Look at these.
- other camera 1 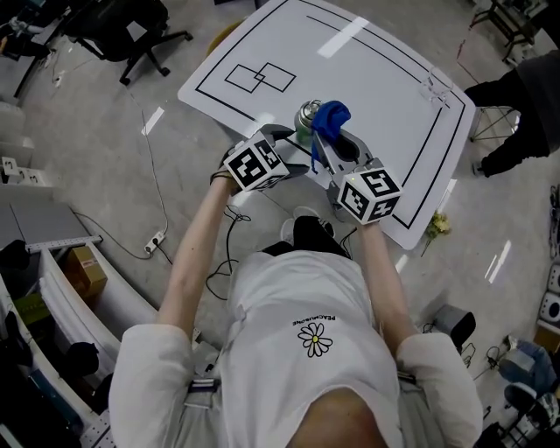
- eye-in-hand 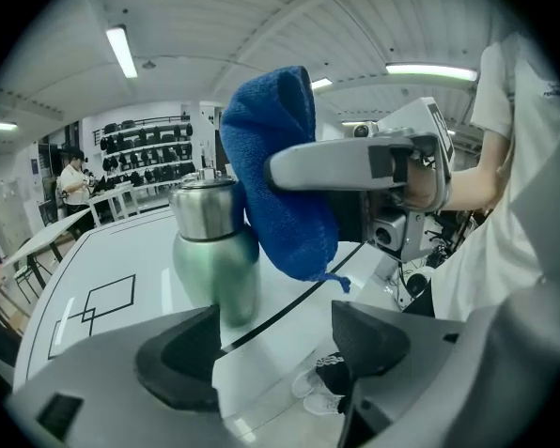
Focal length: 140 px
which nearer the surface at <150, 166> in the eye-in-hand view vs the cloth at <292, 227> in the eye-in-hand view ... cloth at <292, 227> in the eye-in-hand view
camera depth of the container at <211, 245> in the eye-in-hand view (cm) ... 10
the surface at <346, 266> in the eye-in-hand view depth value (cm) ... 22
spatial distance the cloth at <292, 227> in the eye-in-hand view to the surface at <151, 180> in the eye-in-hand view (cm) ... 372
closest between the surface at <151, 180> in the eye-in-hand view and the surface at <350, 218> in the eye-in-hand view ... surface at <350, 218> in the eye-in-hand view
